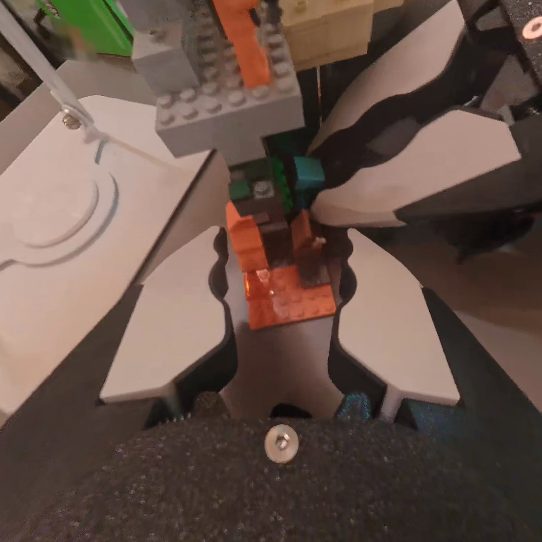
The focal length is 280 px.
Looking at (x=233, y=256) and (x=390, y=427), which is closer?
(x=390, y=427)

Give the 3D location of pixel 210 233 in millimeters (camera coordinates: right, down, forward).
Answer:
(-25, -16, 117)

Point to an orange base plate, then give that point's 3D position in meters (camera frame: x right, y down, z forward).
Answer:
(288, 299), at (0.010, 0.015, 0.158)

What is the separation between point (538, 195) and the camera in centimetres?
7.4

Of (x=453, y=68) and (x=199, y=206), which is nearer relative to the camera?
(x=453, y=68)

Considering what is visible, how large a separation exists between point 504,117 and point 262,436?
0.112 metres

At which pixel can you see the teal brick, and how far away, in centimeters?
(308,175), 13.4 centimeters

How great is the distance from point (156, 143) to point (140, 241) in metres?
0.088

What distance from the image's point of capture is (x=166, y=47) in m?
0.073

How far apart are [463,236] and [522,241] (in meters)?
0.068

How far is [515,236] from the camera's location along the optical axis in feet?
0.333

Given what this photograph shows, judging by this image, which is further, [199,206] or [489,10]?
[199,206]

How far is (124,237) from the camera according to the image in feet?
0.638

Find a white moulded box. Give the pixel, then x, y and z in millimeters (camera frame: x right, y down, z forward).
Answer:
(43, 223), at (-157, -34, 202)

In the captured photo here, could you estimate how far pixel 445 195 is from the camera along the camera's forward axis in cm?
9.1

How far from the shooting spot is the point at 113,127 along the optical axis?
23.7cm

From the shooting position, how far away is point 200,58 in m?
0.085

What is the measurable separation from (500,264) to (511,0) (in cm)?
11.7

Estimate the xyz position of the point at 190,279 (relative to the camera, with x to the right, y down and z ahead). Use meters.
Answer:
(-0.026, 0.002, 0.094)

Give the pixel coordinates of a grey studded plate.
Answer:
[227, 111]

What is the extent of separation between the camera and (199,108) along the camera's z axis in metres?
0.082
